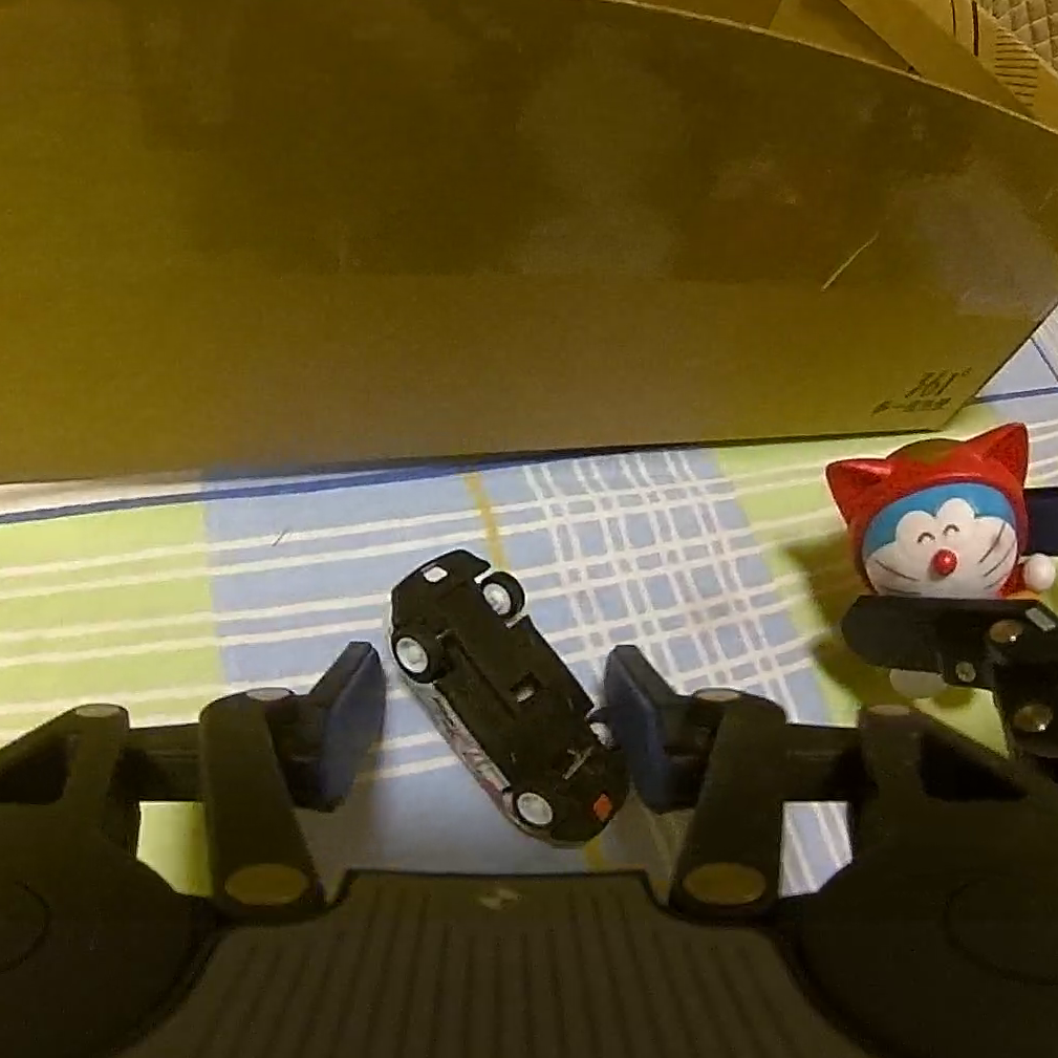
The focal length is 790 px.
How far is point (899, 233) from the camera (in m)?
0.155
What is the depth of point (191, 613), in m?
0.168
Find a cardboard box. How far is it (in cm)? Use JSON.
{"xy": [216, 133], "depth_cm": 10.5}
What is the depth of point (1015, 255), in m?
0.169
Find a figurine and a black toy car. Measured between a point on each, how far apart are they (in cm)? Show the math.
Figurine: pixel (938, 521), depth ≈ 15.4 cm
Black toy car: pixel (508, 706), depth ≈ 14.9 cm
Offset in the image plane ≈ 10.2 cm
Depth offset = 15.4 - 14.9 = 0.5 cm
Total distance = √(offset in the image plane² + depth offset²) = √(10.2² + 0.5²) = 10.2 cm
